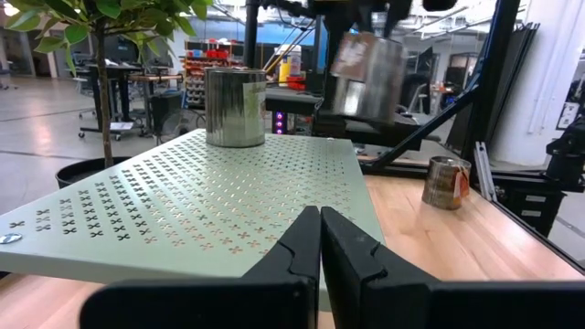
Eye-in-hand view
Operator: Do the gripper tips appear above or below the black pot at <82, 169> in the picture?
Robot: Below.
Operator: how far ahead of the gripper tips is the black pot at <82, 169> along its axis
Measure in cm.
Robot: Approximately 29.7 cm.
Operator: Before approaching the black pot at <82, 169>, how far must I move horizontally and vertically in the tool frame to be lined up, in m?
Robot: 0.316 m left, 0.091 m down.
